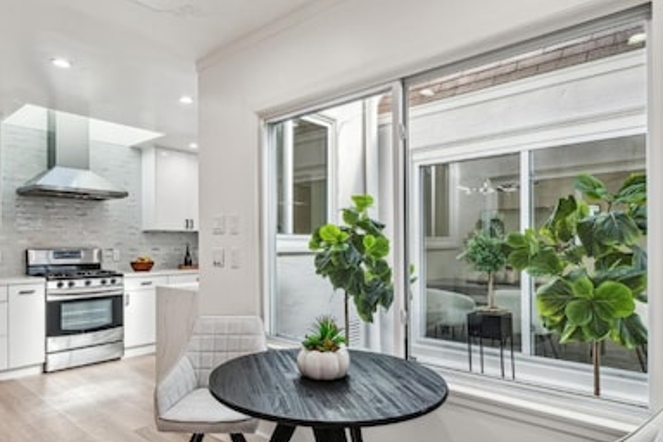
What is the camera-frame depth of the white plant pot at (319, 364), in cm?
174.9
